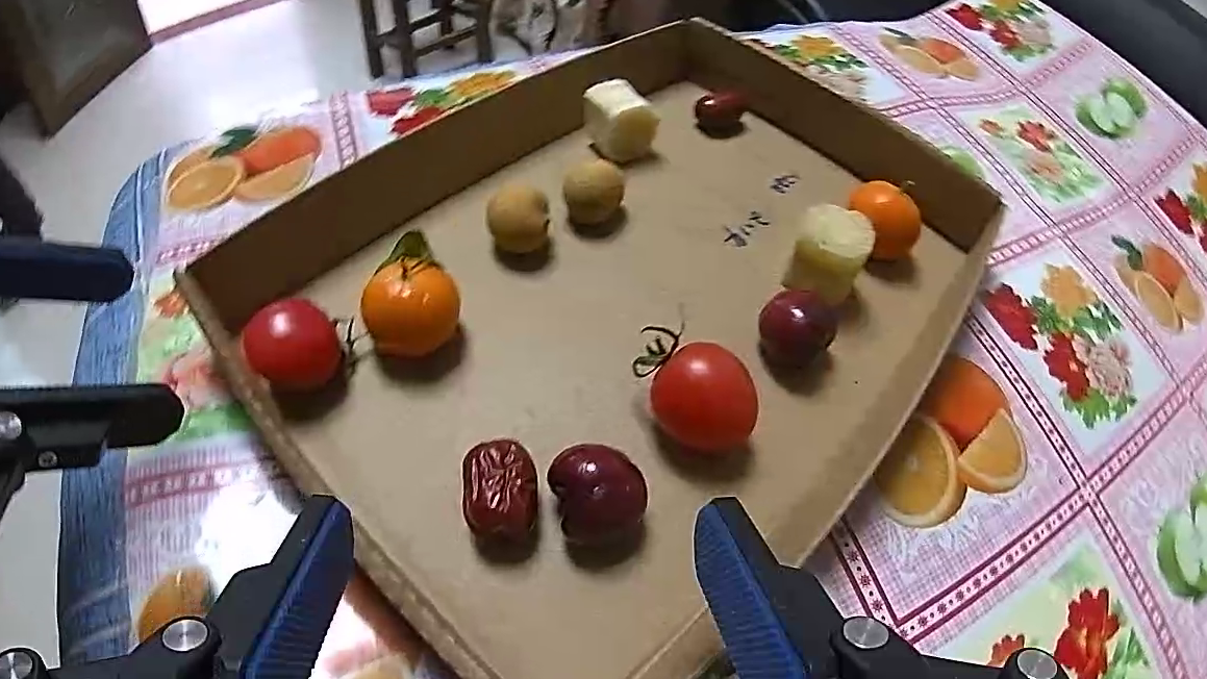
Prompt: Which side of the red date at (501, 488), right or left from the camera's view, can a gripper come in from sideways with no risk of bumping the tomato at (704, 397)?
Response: left

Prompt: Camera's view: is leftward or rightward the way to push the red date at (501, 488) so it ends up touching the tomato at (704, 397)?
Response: rightward

